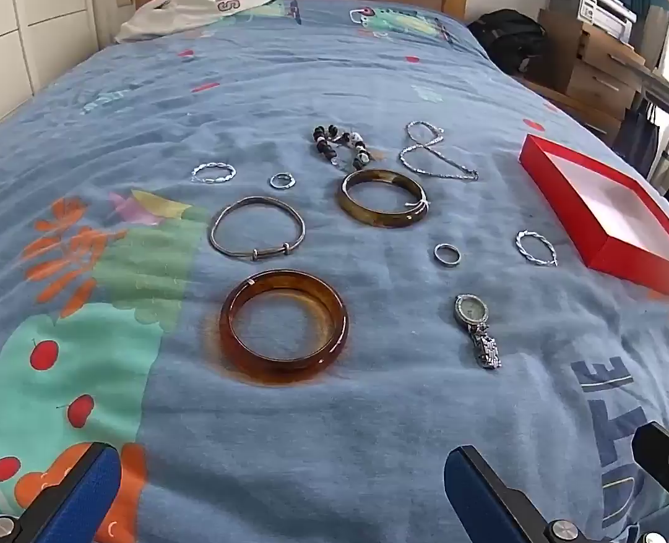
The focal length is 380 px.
(1) What is the depth value of the bed at column 274, row 533 (inches)? A rough figure will do. Say it as you would aloud.
Solution: Five inches.
(2) camera to the watch at column 478, row 325 distance pls
[inches] A rough figure will do. Say it as you would aloud.
Solution: Nine inches.
(3) What depth does the camera see point column 517, row 388 at (inches)? A rough figure will do. Say it as you would aloud.
Solution: Eight inches.
(4) Length of the straight line joining the bed at column 274, row 533 and the watch at column 478, row 325 (inches)? A rough figure will do. Say it as you would aloud.
Solution: Seven inches.
